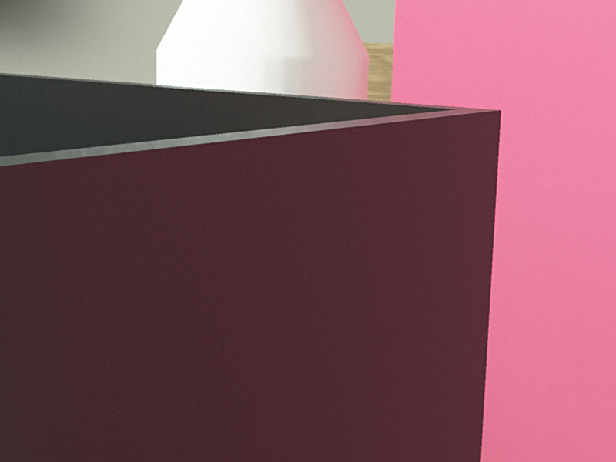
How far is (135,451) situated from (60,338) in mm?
36

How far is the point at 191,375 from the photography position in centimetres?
25.4

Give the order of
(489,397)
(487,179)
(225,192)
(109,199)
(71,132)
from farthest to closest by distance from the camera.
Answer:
(489,397) → (71,132) → (487,179) → (225,192) → (109,199)

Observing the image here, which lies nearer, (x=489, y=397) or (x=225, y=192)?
(x=225, y=192)

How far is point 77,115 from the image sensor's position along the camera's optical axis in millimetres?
462

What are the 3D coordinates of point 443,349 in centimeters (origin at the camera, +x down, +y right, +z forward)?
(3.6, 4.2, 35.5)

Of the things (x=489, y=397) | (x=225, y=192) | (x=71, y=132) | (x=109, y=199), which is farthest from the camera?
(x=489, y=397)

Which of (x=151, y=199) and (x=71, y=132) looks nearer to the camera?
(x=151, y=199)

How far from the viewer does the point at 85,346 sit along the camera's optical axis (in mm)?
225

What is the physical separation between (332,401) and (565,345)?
465 millimetres

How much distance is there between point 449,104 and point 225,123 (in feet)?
1.503

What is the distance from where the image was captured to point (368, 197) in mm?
306

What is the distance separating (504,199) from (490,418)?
159 millimetres

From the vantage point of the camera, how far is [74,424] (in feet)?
0.740

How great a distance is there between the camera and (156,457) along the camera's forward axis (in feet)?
0.812

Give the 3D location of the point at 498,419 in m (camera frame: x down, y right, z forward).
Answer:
(0.133, 0.135, 0.815)

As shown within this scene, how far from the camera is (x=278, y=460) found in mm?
287

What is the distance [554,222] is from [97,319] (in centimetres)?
55.5

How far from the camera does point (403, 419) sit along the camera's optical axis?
1.111 ft

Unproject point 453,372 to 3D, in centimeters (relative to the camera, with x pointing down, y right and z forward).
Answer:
(4.5, 4.6, 36.2)

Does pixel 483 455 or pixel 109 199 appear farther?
pixel 483 455

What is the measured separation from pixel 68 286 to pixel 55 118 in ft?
0.861

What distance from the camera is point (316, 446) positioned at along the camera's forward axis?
0.301 meters
